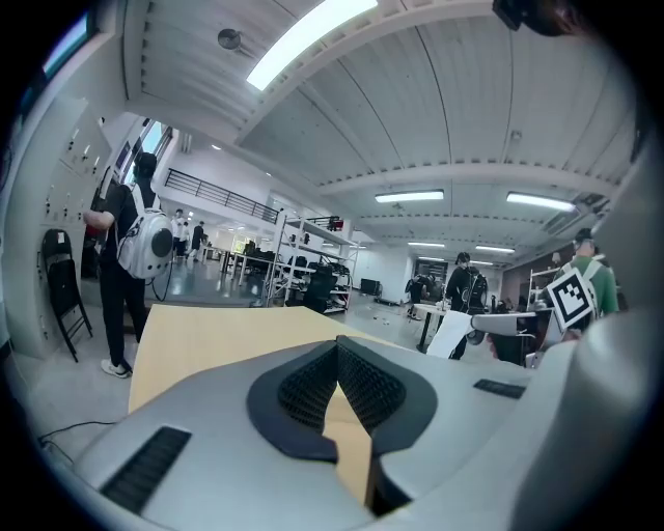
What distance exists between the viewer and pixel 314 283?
103.73 inches

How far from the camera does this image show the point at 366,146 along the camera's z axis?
1832mm

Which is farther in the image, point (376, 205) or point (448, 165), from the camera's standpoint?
point (376, 205)

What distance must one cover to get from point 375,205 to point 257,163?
105.55 inches

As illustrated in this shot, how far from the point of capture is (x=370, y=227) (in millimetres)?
4923

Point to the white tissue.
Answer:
(446, 335)

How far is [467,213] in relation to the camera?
272.7 centimetres

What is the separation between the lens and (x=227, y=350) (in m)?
0.44

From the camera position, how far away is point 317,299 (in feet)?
7.46

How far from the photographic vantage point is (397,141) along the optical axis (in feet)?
5.27

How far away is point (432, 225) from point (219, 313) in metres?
4.91

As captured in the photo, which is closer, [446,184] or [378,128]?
[378,128]

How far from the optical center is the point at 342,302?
3847 millimetres

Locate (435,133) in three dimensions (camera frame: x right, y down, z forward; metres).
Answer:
(1.176, -1.519, 1.296)

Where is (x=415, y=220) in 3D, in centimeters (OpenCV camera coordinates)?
(212.1, -114.0, 369.2)

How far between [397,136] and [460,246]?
178.56 inches

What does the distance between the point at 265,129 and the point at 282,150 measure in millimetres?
495
